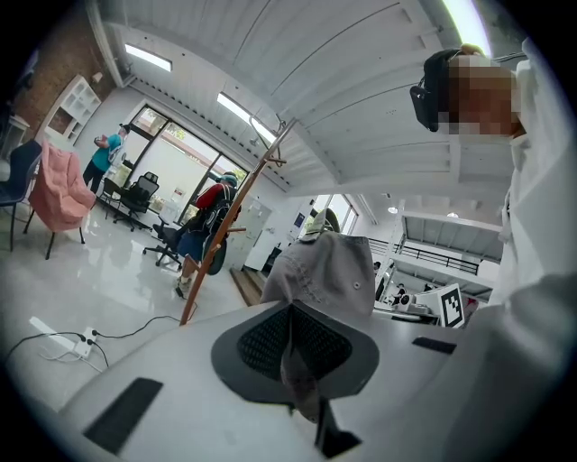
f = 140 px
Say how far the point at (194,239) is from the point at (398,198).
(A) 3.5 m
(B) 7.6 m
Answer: B
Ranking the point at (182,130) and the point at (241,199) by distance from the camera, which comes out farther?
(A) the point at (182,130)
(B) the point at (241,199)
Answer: A
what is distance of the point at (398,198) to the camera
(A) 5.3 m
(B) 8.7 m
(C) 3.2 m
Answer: A
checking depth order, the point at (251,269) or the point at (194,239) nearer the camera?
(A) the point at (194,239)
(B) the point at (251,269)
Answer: A
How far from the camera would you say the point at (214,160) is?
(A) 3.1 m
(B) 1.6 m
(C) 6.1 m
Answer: A
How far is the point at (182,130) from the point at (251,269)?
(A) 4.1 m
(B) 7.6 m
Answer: A
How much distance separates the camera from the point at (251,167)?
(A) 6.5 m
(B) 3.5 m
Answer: B
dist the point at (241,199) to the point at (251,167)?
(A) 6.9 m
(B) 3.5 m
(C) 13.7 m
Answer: B
